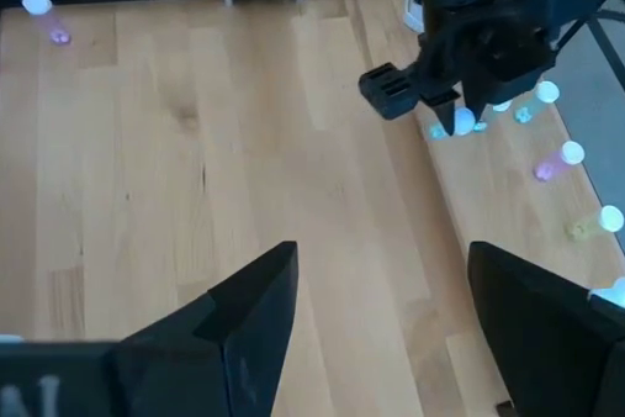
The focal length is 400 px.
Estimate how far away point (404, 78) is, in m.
0.338
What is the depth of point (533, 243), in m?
0.465
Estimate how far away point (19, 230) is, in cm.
43.8
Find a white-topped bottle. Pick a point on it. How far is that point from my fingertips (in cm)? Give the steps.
Where the fingertips would meet: pixel (382, 258), depth: about 10.9 cm
White-topped bottle: pixel (568, 157), depth: about 44.9 cm
Ahead = object depth - fingertip depth = 44.9 - 10.9 = 34.0 cm
Right of the fingertips: about 24.4 cm
Down from the fingertips: about -5.5 cm
Straight-line distance = sqrt(ahead^2 + right^2 + down^2) = sqrt(34.0^2 + 24.4^2 + (-5.5)^2) = 42.2 cm
